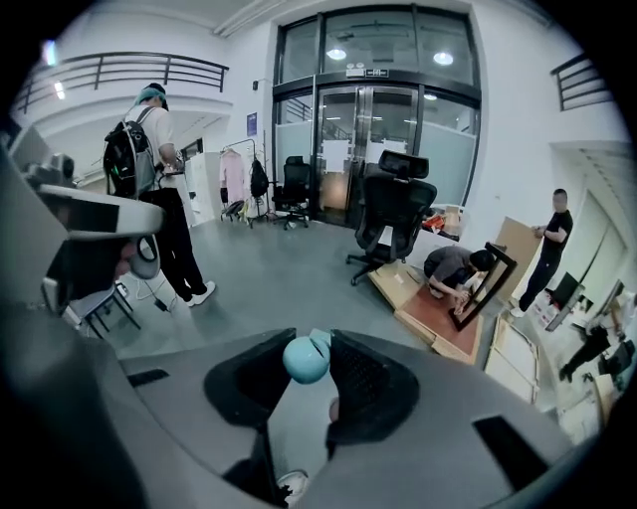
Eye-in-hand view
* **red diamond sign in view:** false
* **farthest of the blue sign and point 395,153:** the blue sign
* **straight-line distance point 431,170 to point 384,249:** 171 centimeters
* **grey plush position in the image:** can't see any grey plush
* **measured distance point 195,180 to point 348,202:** 370 centimeters
